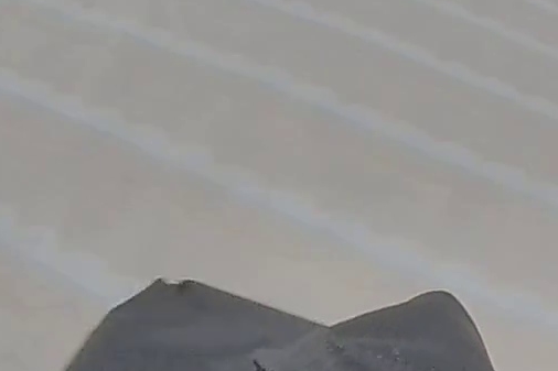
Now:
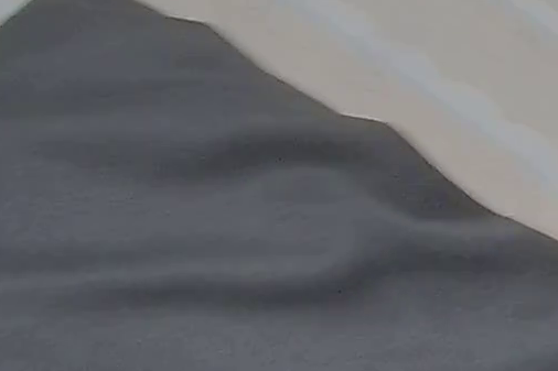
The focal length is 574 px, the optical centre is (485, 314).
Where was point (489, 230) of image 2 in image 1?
out of view
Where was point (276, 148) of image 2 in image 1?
out of view
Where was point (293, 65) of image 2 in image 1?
out of view
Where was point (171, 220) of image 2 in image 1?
out of view
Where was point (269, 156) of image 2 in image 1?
out of view
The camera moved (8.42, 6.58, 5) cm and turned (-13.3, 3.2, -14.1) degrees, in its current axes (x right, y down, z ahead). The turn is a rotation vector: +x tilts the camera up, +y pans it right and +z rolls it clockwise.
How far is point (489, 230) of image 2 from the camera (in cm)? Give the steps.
In image 1: out of view, so can't triangulate
Estimated depth ≈ 18.3 cm
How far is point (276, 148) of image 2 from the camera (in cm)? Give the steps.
In image 1: out of view, so can't triangulate
Estimated depth ≈ 16.3 cm
